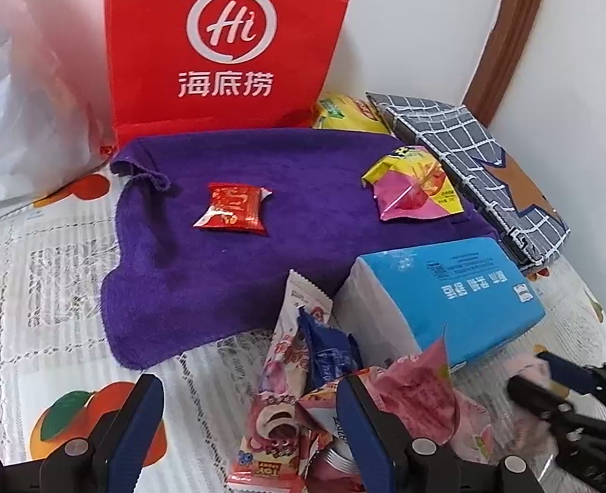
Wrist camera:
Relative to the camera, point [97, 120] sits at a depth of 0.316 m.
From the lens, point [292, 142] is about 0.368 m away.
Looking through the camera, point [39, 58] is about 0.184 m away.
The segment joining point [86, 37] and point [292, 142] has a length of 0.272 m.
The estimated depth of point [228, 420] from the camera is 0.161 m.
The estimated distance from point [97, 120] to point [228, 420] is 0.351 m.
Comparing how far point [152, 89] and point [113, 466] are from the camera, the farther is point [152, 89].
